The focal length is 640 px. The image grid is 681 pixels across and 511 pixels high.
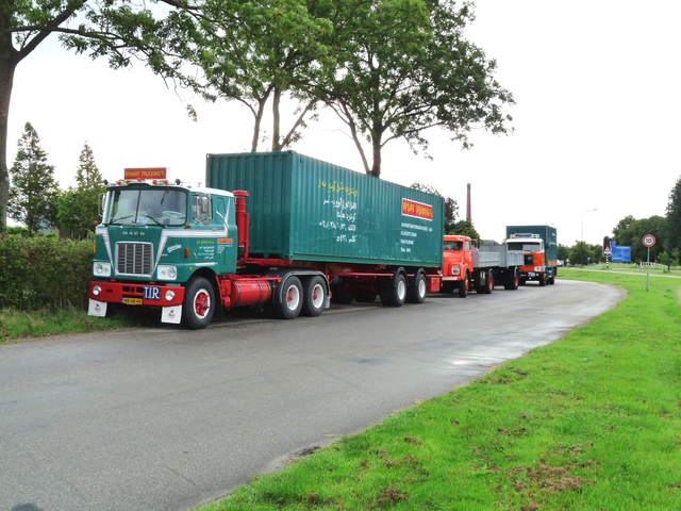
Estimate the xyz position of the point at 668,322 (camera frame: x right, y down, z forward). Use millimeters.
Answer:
(8065, 1634, 15781)

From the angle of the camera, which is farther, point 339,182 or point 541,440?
point 339,182

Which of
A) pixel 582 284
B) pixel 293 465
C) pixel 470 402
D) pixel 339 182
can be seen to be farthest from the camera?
pixel 582 284

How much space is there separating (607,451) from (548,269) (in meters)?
38.3

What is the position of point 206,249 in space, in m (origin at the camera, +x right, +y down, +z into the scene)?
(-2.71, -0.12, 13.02)

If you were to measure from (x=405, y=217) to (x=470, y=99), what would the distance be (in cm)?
997

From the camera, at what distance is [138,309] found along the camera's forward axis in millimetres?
13758

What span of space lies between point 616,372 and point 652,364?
967 mm

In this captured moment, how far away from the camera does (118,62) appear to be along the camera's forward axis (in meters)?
16.3

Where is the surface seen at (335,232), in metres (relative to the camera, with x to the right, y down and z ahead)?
(-0.13, -0.63, 17.58)

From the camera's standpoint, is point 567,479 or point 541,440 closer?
point 567,479

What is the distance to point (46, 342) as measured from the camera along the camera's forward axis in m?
10.4

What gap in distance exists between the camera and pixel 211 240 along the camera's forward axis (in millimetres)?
13203

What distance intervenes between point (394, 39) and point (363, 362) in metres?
18.1

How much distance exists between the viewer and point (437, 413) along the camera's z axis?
239 inches

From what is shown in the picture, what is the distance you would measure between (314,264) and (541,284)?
25.8 metres

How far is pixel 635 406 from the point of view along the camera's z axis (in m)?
6.32

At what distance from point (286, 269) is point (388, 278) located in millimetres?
6316

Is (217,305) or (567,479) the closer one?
(567,479)

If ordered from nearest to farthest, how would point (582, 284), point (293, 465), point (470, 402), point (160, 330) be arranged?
point (293, 465) < point (470, 402) < point (160, 330) < point (582, 284)

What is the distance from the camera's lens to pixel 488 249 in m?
32.2

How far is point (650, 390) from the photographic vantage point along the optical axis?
7.09m

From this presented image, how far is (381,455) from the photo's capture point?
15.8ft
